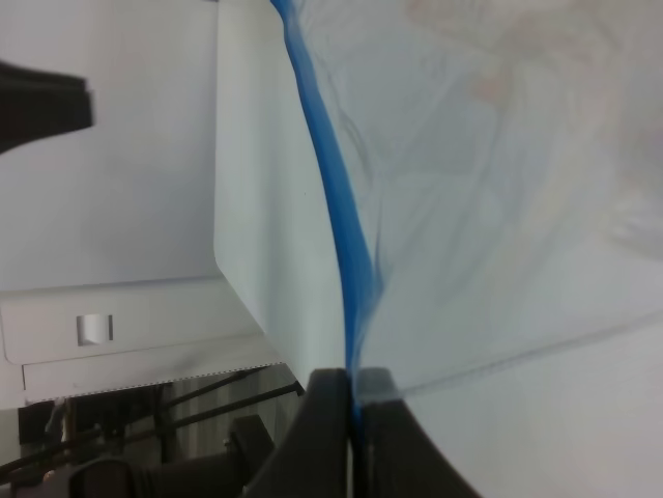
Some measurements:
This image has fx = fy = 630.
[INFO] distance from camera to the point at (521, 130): 0.307 m
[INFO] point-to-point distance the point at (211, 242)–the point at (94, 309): 0.555 m
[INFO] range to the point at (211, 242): 0.900 m
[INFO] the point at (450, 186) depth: 0.362 m
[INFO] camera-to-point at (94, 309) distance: 1.328 m
